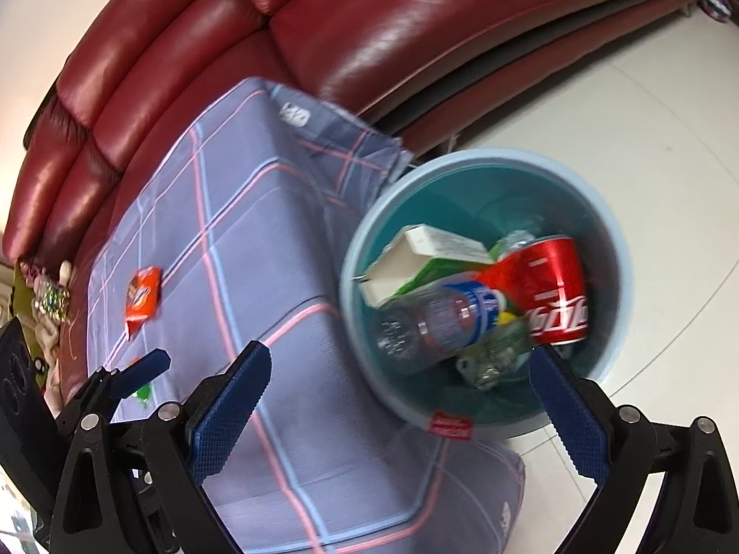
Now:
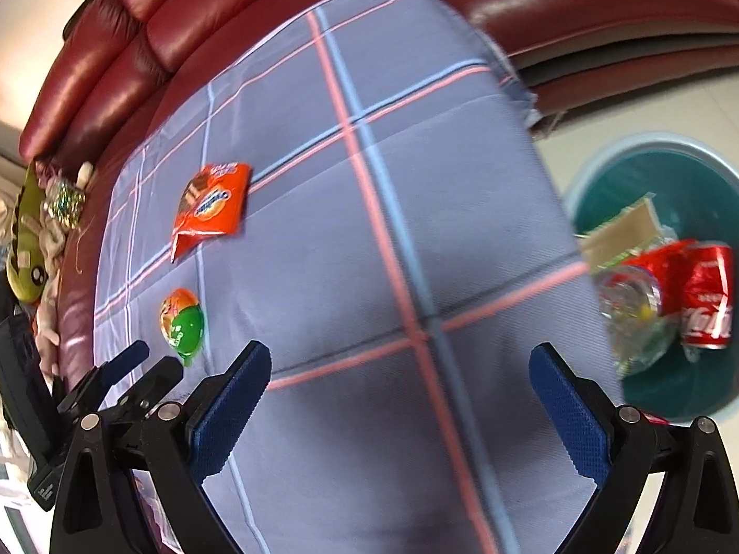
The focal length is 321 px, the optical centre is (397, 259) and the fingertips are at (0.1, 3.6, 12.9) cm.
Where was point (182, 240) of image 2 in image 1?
[130, 324]
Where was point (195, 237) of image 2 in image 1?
[136, 321]
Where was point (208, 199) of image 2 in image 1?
[138, 294]
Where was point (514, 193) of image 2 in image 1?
[275, 265]
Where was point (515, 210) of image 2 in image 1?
[275, 276]
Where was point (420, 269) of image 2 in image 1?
[235, 326]
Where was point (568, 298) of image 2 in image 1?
[301, 332]
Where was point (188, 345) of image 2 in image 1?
[143, 394]
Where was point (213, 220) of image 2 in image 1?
[142, 309]
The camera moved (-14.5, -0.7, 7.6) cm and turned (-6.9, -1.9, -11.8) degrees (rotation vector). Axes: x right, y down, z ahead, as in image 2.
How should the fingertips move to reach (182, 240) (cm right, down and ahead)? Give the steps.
In image 1: (130, 324)
Lens distortion: too large to triangulate
Depth by eye ~ 23.2 cm
Right of the camera ~ -18.6 cm
Down from the camera ~ -1.6 cm
Offset = (right, down, depth) - fingertips = (-18.6, -1.6, 23.2) - (0.1, 3.6, 12.9) = (-18.7, -5.2, 10.3) cm
Would the fingertips close on that exact spot? no
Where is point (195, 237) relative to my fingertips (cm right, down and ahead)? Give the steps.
In image 1: (136, 321)
Lens distortion: too large to triangulate
Depth by eye ~ 23.7 cm
Right of the camera ~ -17.4 cm
Down from the camera ~ -1.8 cm
Offset = (right, down, depth) - fingertips = (-17.4, -1.8, 23.7) - (0.1, 3.6, 12.9) = (-17.5, -5.4, 10.8) cm
Would the fingertips close on that exact spot? no
